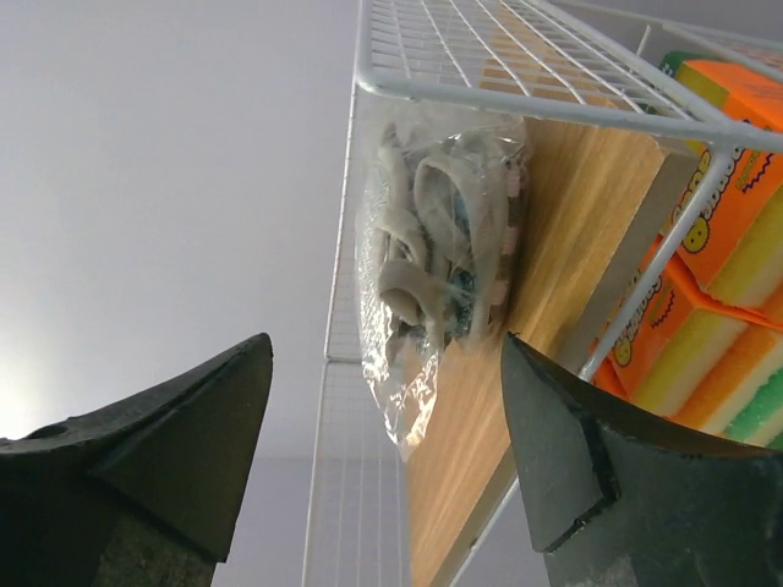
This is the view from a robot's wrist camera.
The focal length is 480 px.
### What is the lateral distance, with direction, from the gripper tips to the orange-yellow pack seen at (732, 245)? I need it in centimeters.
Right: 14.2 centimeters

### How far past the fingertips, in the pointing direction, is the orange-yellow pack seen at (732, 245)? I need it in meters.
0.060 meters

